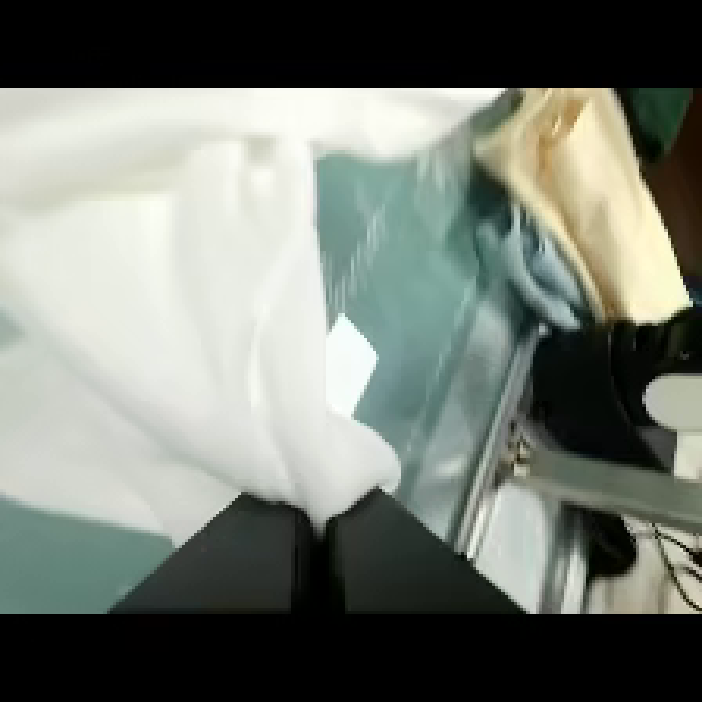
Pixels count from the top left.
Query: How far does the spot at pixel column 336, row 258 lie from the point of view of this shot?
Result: 496 millimetres.
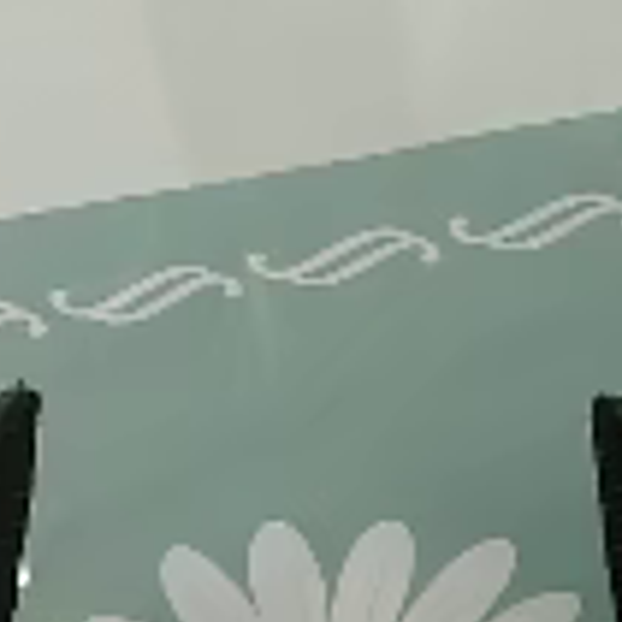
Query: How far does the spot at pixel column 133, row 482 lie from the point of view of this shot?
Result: 261 millimetres.
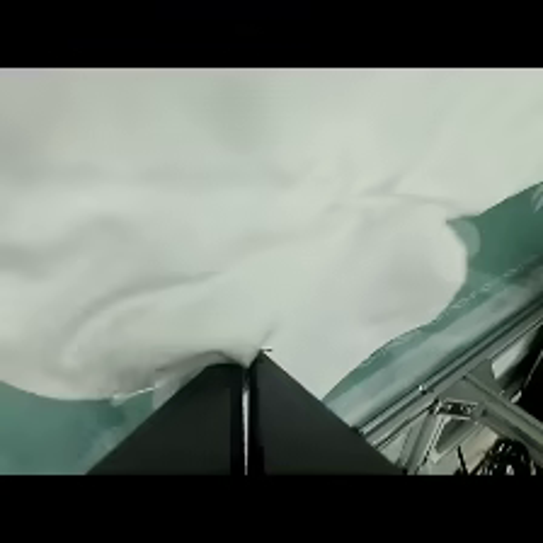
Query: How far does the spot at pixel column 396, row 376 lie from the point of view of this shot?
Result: 403 millimetres.
